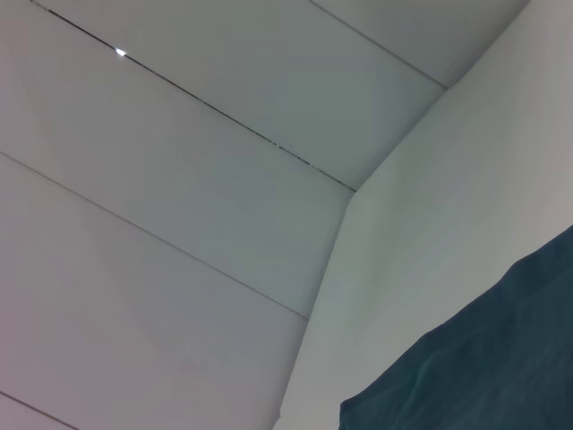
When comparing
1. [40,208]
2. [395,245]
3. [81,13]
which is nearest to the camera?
[395,245]

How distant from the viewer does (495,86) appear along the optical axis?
0.828 metres

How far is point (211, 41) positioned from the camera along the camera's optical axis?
3.734 feet

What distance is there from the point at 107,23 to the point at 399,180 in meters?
0.711

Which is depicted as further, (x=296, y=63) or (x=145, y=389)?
(x=296, y=63)

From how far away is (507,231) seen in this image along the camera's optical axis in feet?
1.874

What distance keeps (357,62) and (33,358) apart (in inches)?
31.12

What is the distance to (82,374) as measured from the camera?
91.9 centimetres

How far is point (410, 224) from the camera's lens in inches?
33.73

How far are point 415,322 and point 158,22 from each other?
2.753 feet

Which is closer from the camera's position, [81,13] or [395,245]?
[395,245]

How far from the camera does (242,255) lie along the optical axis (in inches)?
45.05

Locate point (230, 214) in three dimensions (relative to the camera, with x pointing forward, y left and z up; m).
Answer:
(1.178, 0.133, 0.006)

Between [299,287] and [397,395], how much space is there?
570mm

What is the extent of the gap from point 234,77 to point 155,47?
18.3 centimetres

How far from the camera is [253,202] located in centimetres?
121.5

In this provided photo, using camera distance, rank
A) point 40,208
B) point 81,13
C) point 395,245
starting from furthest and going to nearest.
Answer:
point 81,13 > point 40,208 > point 395,245

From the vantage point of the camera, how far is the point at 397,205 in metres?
0.968

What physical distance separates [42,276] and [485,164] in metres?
0.760

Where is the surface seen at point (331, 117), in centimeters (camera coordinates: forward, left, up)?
(119.3, -8.8, 21.9)

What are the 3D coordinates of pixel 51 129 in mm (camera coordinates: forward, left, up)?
(1108, 486, 178)

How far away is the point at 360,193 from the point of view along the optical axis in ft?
4.237

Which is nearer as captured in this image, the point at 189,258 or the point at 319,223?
the point at 189,258
